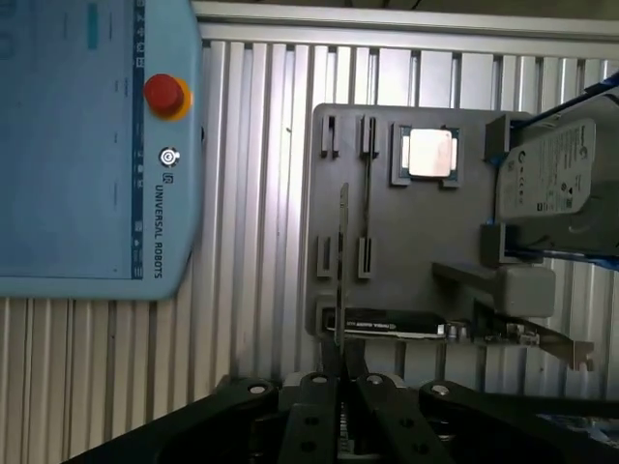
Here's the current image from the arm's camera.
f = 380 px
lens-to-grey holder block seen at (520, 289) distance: 21.8cm.
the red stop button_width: 2.8cm.
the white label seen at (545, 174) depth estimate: 27.8cm.
